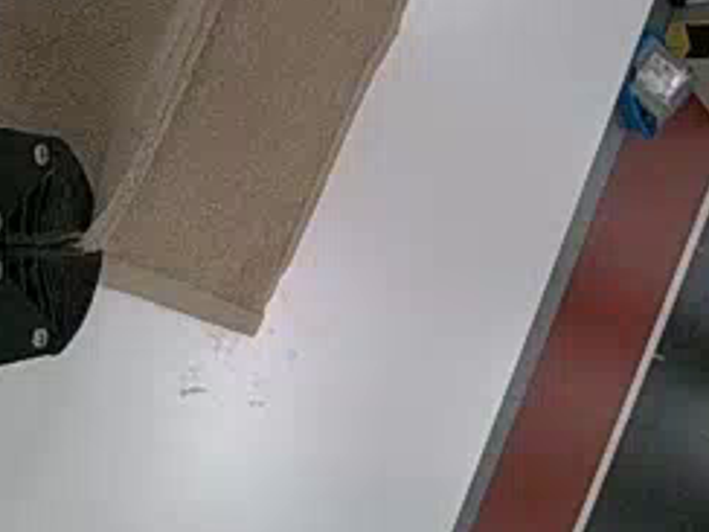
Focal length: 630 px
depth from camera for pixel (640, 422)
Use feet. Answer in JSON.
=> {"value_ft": 9.9}
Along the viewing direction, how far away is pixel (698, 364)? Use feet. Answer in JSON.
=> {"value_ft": 10.8}
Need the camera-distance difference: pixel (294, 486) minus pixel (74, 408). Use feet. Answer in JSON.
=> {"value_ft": 0.4}
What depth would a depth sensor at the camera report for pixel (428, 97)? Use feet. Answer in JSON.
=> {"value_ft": 1.4}
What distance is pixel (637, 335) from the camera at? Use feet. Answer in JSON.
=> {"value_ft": 9.1}
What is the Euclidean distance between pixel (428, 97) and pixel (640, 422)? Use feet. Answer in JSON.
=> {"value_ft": 9.8}
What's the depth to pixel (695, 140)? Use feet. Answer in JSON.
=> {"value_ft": 8.7}
